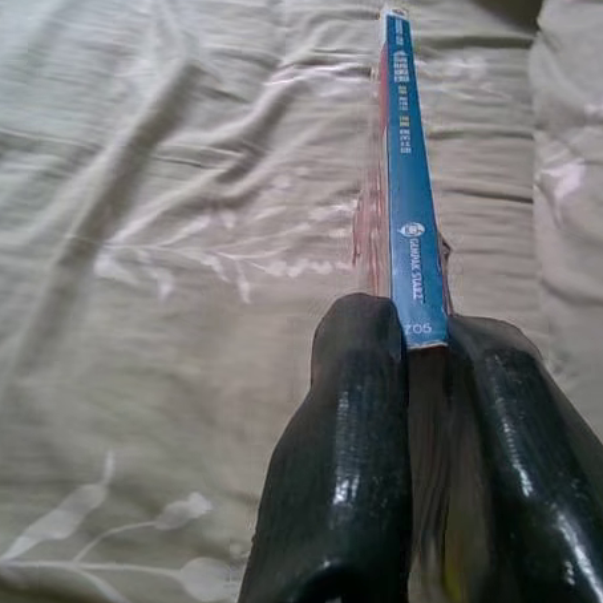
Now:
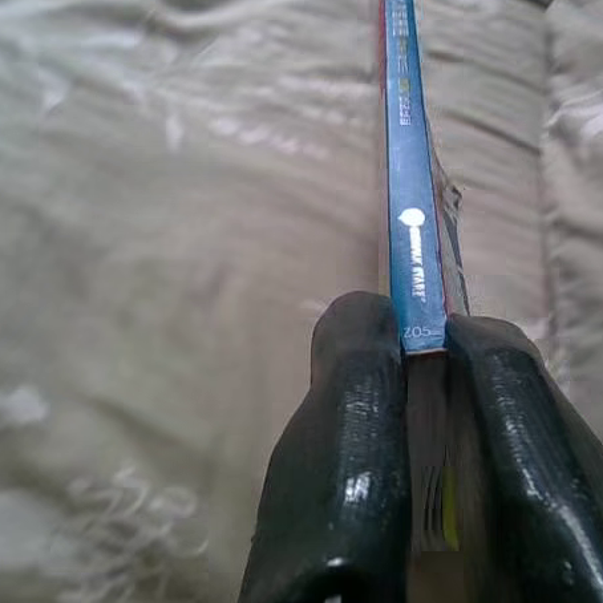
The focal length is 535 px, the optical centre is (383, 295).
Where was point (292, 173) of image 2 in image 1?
[331, 292]
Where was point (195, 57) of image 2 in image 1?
[247, 217]
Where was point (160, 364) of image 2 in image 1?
[264, 465]
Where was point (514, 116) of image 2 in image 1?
[510, 172]
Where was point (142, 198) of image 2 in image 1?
[232, 346]
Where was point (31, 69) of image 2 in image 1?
[146, 271]
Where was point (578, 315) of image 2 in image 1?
[559, 364]
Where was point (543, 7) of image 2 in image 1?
[529, 46]
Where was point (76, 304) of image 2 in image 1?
[207, 435]
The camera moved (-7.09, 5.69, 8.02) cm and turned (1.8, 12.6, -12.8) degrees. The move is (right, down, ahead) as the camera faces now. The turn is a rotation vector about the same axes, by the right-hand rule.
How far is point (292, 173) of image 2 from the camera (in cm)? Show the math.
Match in image 1: (331, 292)
Lens distortion: small
Corrected for the turn = (331, 292) rotated by (-1.8, -12.6, 12.8) degrees = (209, 283)
Disparity in y = 283 - 173 = 110 px
Pixels from centre = 283 - 295 = -12 px
Depth = (focal length × move down - pixels from centre × move ahead) / disparity = (535 × 5.69 - (-12) × 8.02) / 110 = (3044.15 - (-96.24)) / 110 = 3140.39 / 110 = 28.5 cm
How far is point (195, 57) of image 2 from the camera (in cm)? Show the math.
Match in image 1: (247, 217)
Lens distortion: small
Corrected for the turn = (247, 217) rotated by (-1.8, -12.6, 12.8) degrees = (135, 184)
Disparity in y = 184 - 57 = 127 px
Pixels from centre = 184 - 295 = -111 px
Depth = (focal length × move down - pixels from centre × move ahead) / disparity = (535 × 5.69 - (-111) × 8.02) / 127 = (3044.15 - (-890.22)) / 127 = 3934.37 / 127 = 31.0 cm
